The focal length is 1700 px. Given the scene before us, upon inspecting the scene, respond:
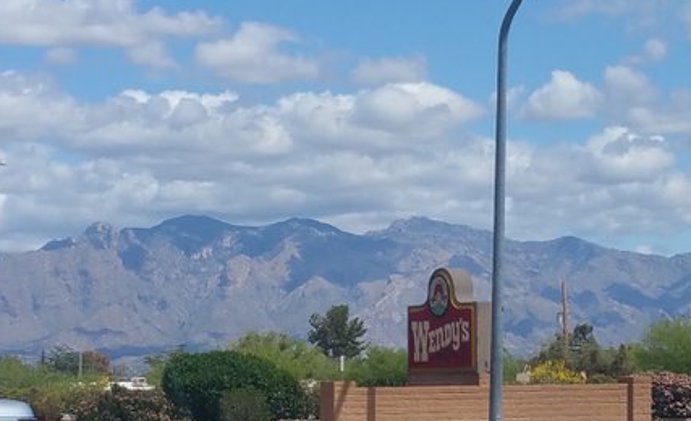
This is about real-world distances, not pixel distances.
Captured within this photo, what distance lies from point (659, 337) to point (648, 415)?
3067 cm

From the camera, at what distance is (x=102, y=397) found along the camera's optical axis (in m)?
34.5

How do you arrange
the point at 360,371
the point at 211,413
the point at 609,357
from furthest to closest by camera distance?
1. the point at 609,357
2. the point at 360,371
3. the point at 211,413

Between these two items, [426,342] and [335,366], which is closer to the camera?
[426,342]

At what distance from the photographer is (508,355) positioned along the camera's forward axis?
52643mm

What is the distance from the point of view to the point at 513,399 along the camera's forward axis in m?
33.7

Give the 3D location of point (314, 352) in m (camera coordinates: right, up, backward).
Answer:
(-1.09, -5.00, -60.00)

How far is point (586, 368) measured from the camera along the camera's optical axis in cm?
5373

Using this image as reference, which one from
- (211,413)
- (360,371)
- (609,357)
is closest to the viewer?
(211,413)

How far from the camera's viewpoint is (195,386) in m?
32.3

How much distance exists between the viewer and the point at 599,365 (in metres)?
54.9

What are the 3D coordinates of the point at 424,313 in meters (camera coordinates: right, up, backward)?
(1.72, -2.23, -36.92)

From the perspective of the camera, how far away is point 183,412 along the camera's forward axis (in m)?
34.7

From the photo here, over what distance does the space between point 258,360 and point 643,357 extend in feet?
108

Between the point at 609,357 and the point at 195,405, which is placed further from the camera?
the point at 609,357

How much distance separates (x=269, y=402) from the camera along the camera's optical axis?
1406 inches

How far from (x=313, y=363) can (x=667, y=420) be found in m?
13.7

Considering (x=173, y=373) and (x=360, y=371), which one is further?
(x=360, y=371)

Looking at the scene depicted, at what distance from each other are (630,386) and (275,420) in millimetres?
9691

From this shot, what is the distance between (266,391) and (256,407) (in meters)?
2.64

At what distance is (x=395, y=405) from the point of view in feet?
106

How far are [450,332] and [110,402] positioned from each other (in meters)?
7.24

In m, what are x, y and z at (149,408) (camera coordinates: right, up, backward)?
(-3.90, -3.95, -33.82)
